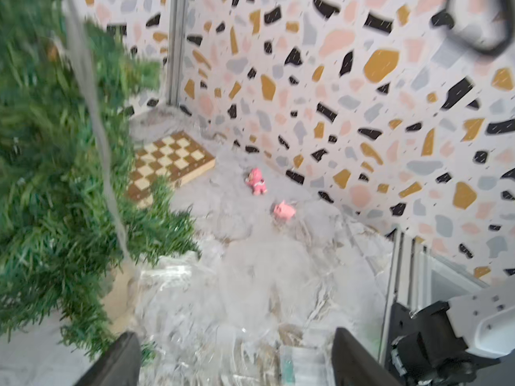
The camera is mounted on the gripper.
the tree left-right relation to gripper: left
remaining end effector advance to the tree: 0.104 metres
